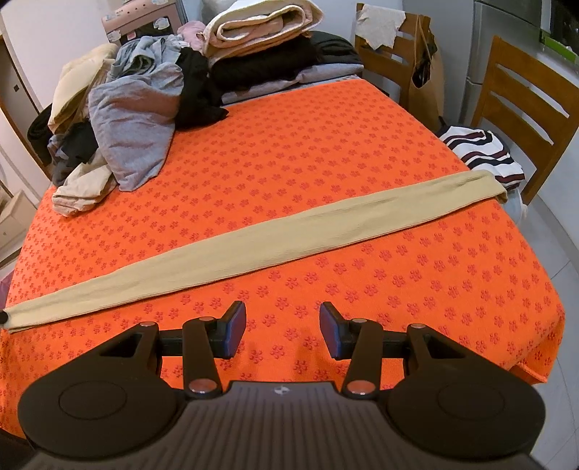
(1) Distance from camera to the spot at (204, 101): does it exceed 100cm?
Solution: No
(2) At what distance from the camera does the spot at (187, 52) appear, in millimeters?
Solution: 382
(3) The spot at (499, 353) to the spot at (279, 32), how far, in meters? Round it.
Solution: 0.57
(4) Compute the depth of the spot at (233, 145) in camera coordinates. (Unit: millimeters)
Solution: 387
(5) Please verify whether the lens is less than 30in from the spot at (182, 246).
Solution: Yes
